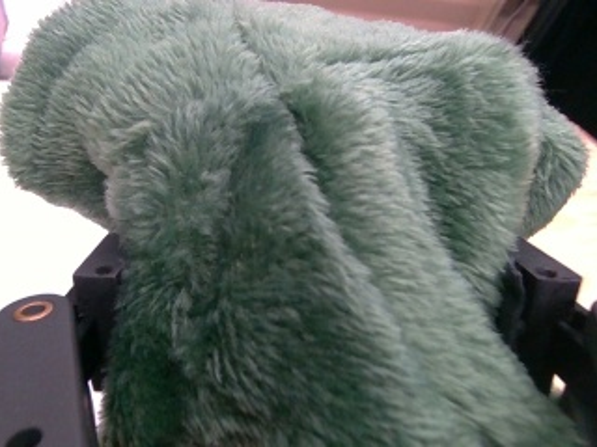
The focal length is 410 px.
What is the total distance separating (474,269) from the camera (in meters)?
0.076

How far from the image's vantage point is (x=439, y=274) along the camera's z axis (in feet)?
0.212

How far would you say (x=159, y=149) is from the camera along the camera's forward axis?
6.9 centimetres

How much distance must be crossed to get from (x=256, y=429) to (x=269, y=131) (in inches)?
1.82

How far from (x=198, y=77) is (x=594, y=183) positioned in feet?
1.712

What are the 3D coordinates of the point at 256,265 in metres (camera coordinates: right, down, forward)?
(-0.007, 0.007, 0.063)

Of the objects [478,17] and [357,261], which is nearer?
[357,261]

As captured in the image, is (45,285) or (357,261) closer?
(357,261)

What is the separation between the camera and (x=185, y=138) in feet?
0.225

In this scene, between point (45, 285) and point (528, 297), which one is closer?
point (528, 297)

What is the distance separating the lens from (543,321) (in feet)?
0.258

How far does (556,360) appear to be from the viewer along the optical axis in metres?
0.079

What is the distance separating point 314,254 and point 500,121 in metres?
0.042

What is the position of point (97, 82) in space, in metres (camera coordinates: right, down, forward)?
(-0.039, -0.027, 0.074)

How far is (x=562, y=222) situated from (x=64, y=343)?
0.438 metres

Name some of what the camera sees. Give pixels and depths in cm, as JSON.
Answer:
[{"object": "green cloth", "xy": [314, 231], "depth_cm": 6.1}]

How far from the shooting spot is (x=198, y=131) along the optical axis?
2.69 inches

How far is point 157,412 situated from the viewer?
0.061 meters
